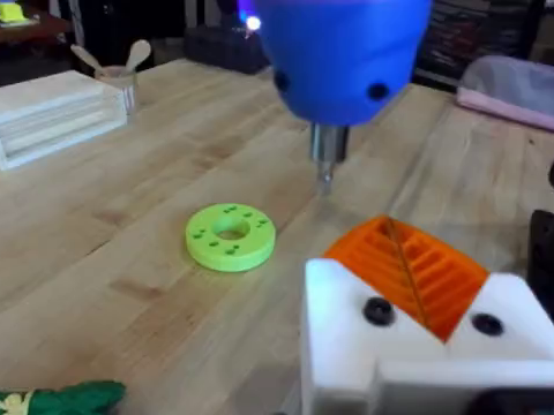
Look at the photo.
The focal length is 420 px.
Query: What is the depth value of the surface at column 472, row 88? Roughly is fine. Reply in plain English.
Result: From the look of it, the surface at column 472, row 88 is 80 centimetres from the camera.
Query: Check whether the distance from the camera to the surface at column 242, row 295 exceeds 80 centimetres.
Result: no
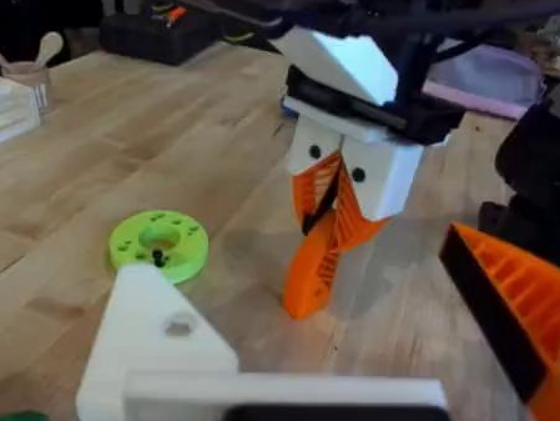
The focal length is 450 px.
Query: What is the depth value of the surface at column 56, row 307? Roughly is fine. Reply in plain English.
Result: From the look of it, the surface at column 56, row 307 is 35 centimetres from the camera.
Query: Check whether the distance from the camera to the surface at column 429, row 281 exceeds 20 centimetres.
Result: yes
